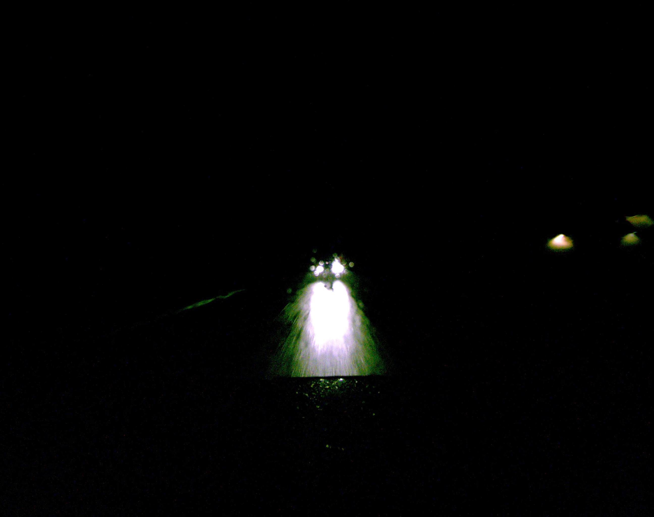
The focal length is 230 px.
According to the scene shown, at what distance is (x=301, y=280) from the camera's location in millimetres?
18572

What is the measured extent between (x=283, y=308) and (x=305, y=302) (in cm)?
124

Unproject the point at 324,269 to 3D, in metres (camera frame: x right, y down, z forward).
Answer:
(-0.35, 0.73, 18.66)

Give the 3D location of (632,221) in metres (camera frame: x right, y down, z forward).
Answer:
(85.29, -11.12, 64.38)

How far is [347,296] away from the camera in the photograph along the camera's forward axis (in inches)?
400

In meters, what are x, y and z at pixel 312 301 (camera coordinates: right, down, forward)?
(-0.65, 1.61, 9.17)

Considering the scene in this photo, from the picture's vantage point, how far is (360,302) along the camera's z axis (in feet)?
29.1

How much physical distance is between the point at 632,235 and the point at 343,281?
2719 inches

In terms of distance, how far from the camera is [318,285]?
15291 millimetres

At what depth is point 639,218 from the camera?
63034mm

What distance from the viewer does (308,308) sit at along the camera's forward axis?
7.90 m

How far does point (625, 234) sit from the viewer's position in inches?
1864

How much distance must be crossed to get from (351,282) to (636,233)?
69550 mm

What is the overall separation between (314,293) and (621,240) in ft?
234

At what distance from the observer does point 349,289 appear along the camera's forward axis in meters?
12.8

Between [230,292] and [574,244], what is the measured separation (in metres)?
66.7

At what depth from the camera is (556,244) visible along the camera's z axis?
1879 inches
